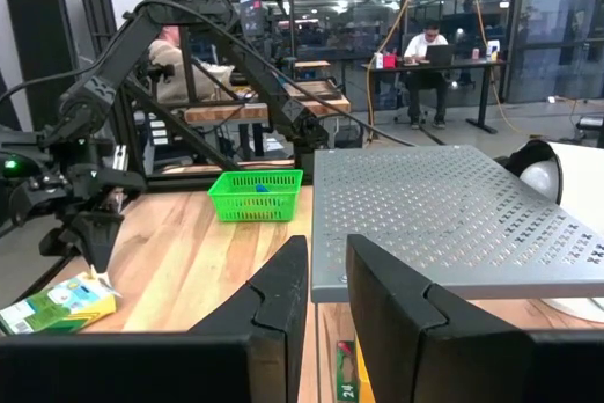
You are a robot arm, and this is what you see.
Query: How far is the green-and-yellow cardboard crayon box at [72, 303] displaced sideways from the gripper fingers? Roughly is fine.
Result: Left 26 cm.
Query: Estimate how much forward motion is left before the fingertips draw even with the green-and-yellow cardboard crayon box. Roughly is fine.
Result: 25 cm.
